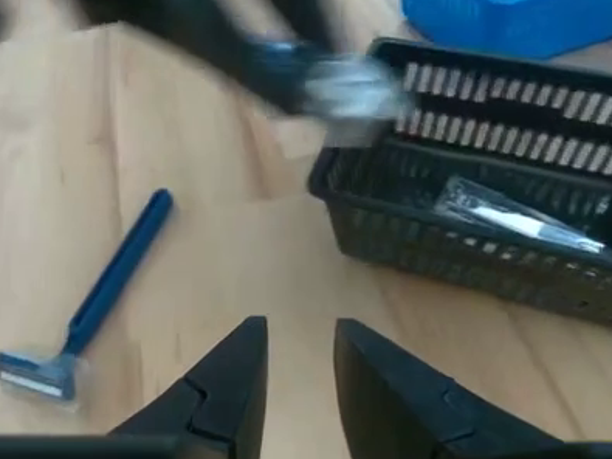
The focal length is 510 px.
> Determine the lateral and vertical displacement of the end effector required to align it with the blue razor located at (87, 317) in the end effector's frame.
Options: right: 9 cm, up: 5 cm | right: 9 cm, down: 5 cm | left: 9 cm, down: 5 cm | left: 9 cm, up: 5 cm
left: 9 cm, down: 5 cm
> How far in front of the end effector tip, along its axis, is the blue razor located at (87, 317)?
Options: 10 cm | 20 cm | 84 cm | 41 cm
10 cm
